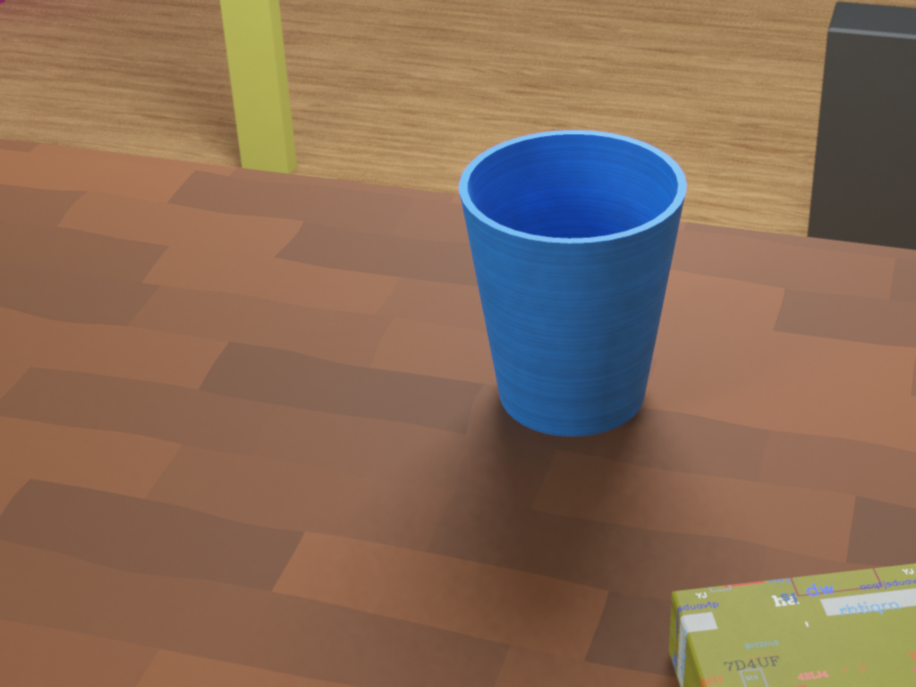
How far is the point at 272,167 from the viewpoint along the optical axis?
2.719m

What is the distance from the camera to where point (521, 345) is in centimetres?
60.7

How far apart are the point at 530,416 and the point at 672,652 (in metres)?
0.132

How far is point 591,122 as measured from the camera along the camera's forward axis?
284.0 cm

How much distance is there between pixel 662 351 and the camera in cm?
67.5

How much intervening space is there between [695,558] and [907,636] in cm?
9.3

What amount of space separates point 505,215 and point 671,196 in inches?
2.68

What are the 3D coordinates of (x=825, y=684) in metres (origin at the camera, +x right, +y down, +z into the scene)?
(0.110, 0.102, 0.483)

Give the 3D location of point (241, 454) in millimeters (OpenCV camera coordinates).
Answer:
(-85, 43, 629)

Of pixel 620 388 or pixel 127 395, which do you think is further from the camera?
pixel 127 395

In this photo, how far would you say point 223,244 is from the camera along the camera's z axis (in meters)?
0.759

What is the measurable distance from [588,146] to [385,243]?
15.1cm

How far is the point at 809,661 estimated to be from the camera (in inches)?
19.31

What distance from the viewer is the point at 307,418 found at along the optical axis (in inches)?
25.46

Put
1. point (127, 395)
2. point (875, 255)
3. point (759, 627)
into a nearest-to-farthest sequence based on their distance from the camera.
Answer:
point (759, 627), point (127, 395), point (875, 255)

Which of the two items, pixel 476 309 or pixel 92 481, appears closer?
pixel 92 481

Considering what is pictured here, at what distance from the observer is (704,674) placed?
48.8cm
